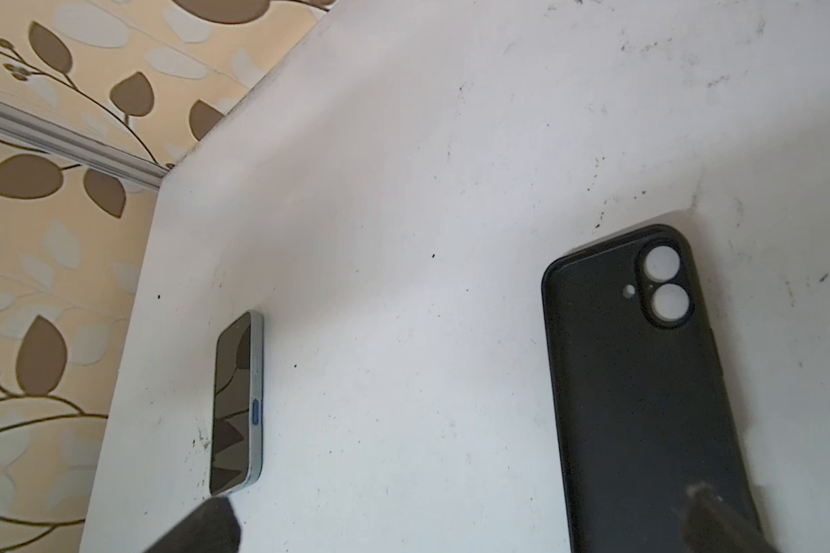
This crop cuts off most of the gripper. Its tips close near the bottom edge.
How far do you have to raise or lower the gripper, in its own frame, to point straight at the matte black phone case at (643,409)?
down 5 cm
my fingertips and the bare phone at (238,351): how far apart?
40 cm
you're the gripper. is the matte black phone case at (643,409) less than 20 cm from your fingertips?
yes
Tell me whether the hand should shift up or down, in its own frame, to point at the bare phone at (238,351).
down
